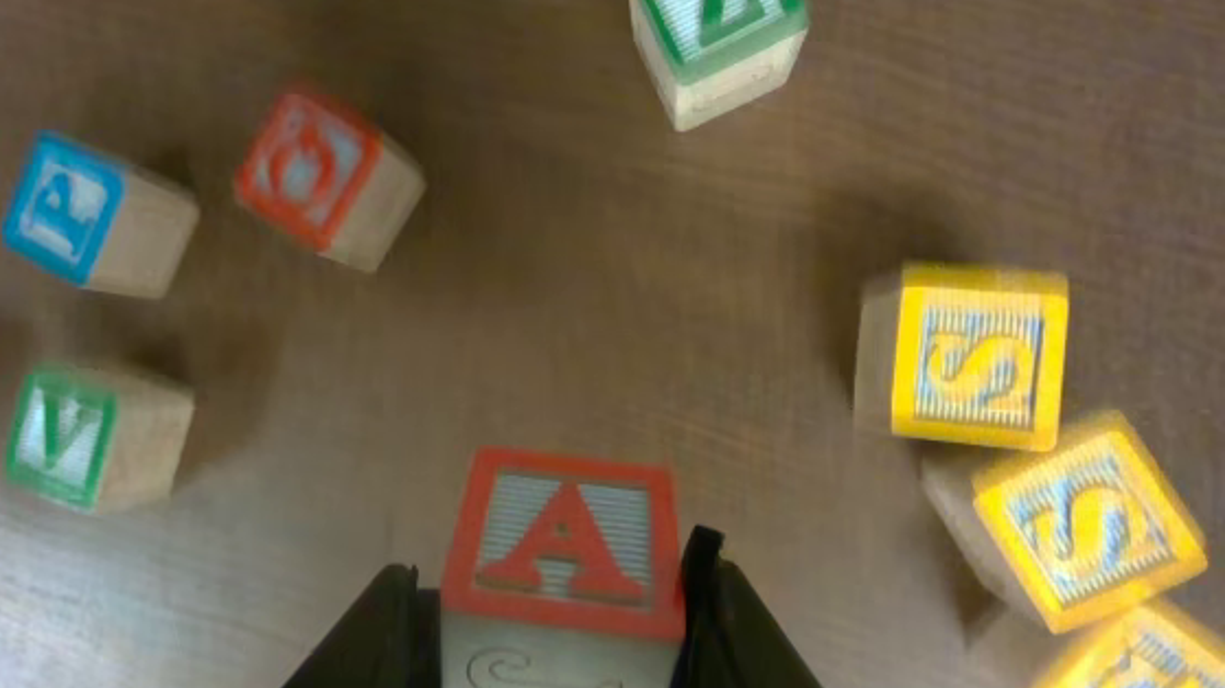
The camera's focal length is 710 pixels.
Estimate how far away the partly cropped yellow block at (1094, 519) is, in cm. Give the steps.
Actual span: about 3.2 cm
Endpoints: (1009, 561), (1168, 484)
Span in pixels = sqrt((1168 - 1009)^2 + (561 - 484)^2) = 177 px
Depth = focal length * actual span / span in pixels = 710 * 3.2 / 177 = 12.8 cm
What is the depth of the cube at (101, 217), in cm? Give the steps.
Actual span: about 3.4 cm
Endpoints: (74, 284), (124, 165)
Span in pixels = sqrt((124 - 74)^2 + (284 - 165)^2) = 129 px
Depth = focal length * actual span / span in pixels = 710 * 3.4 / 129 = 18.7 cm
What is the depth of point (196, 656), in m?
0.207
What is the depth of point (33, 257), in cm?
18.8
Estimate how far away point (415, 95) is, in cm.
20.3
